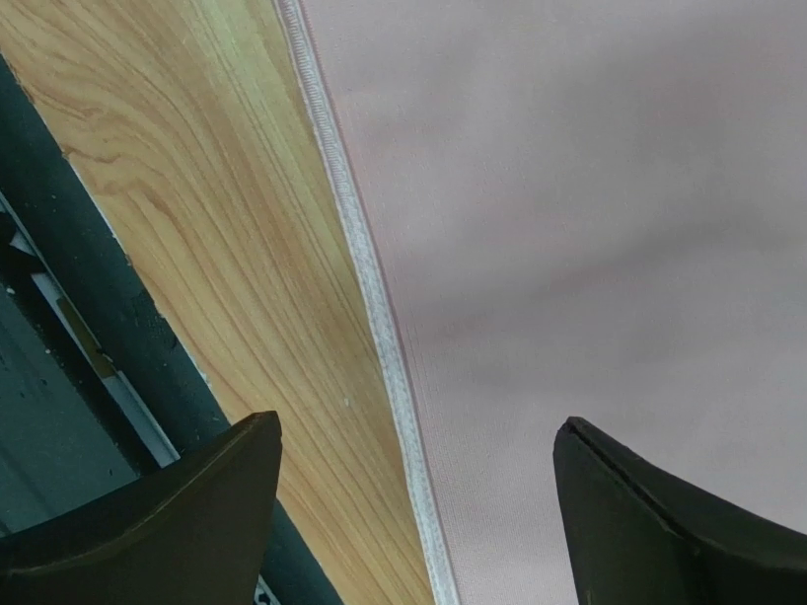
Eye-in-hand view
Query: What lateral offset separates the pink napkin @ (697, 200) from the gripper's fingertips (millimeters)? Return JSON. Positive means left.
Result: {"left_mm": -67}
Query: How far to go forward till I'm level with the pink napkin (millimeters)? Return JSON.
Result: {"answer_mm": 41}
